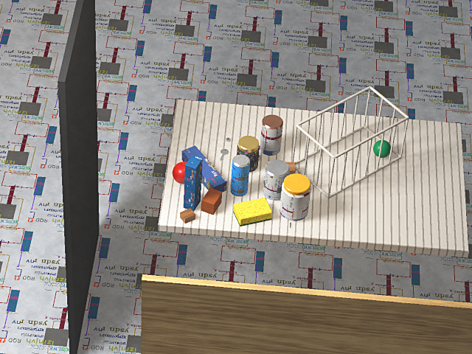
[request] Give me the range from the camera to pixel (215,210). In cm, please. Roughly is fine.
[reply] ~438cm
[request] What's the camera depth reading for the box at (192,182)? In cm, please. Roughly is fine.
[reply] ~430cm
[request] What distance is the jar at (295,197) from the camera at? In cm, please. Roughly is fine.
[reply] ~430cm
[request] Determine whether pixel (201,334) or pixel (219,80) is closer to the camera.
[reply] pixel (201,334)
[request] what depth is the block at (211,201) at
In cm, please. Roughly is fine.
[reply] ~435cm
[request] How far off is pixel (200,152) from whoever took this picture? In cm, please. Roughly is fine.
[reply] ~450cm
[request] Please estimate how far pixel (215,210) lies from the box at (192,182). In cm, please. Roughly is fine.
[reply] ~14cm
